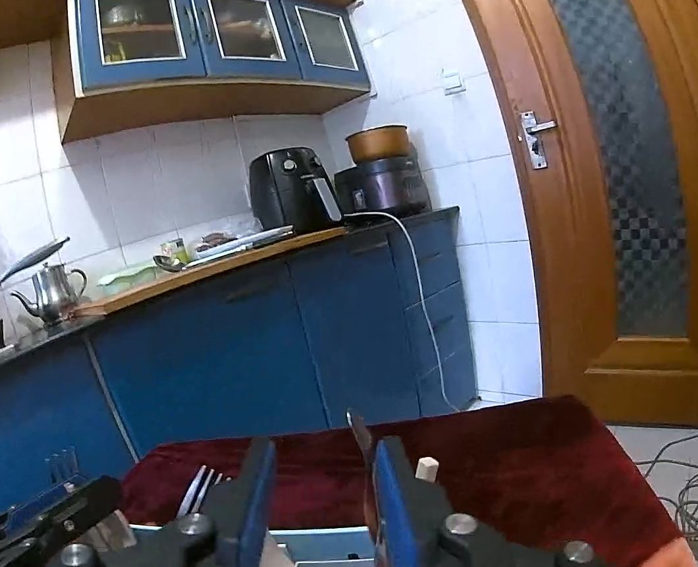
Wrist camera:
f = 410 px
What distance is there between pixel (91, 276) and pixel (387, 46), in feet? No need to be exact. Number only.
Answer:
4
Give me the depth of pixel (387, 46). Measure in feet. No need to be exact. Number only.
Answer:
5
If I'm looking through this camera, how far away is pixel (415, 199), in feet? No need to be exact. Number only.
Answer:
4
